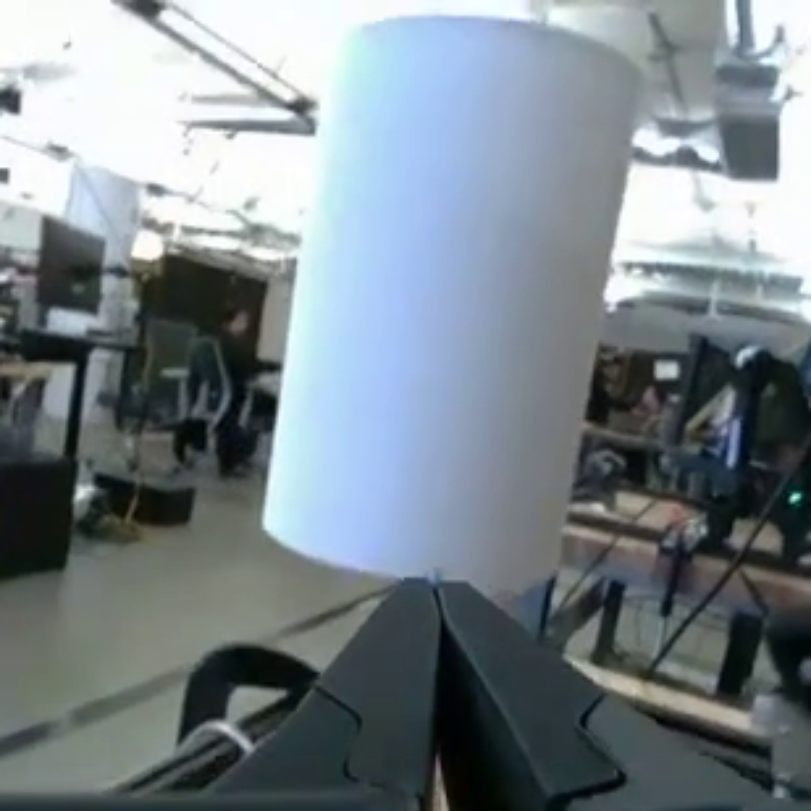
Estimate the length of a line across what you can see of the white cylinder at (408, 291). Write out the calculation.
Real span ≈ 14.5 cm
Edge pixels: (299, 274), (597, 321)
Apparent span = √((597 - 299)² + (321 - 274)²) = 302 px
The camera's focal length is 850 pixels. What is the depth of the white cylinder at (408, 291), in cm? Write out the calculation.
Distance from the camera = focal length · real span / apparent span = 850 · 14.5 / 302 = 40.8 cm
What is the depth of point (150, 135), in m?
5.353
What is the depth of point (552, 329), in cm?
39.3
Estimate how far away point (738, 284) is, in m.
4.993
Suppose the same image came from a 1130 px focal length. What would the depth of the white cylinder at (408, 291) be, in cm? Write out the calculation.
Distance from the camera = focal length · real span / apparent span = 1130 · 14.5 / 302 = 54.3 cm
